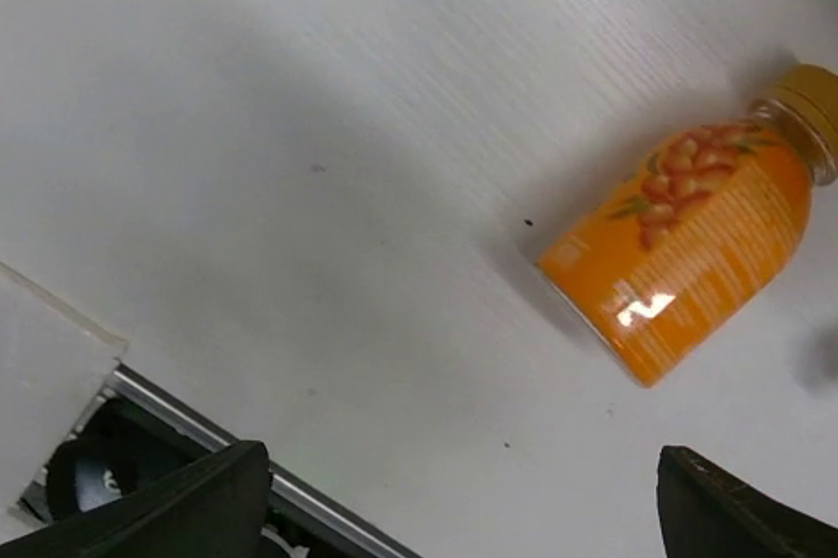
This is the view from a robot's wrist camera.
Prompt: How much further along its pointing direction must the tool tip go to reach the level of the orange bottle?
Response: 10.6cm

